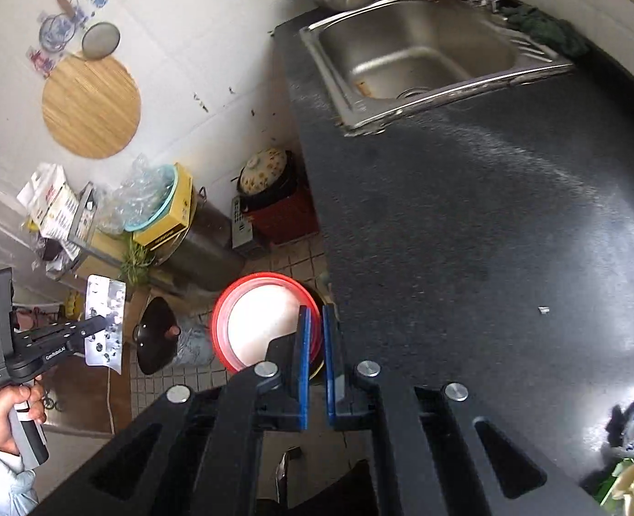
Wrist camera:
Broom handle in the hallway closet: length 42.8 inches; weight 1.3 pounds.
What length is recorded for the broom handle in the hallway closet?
42.8 inches
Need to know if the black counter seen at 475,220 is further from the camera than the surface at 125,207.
nope
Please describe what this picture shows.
The picture shows a kitchen viewed from above a gripper, with a black counter, a metal sink, a red-rimmed round container on a tiled floor, assorted household items by a white wall, and a person's hand holding another device at the left.
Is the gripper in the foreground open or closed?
The gripper is nearly closed, with only a narrow gap between its fingers.
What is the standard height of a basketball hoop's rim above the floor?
The rim of a standard basketball hoop is 10 feet, or about 3.05 metres, above the floor.
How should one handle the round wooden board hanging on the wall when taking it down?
Grip it firmly by its edges.
